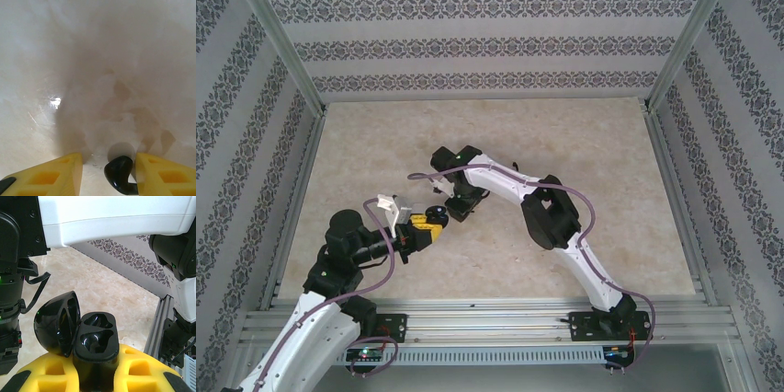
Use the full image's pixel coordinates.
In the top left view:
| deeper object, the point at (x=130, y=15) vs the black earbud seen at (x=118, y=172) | black earbud seen at (x=118, y=172) |
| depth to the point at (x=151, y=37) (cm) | 6.5 |
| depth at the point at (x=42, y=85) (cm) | 7.9 |
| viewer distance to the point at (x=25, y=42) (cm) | 7.2 |
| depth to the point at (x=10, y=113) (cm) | 8.8 |
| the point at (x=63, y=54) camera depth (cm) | 7.2 |
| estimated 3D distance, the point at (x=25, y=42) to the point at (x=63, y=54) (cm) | 1.7 |
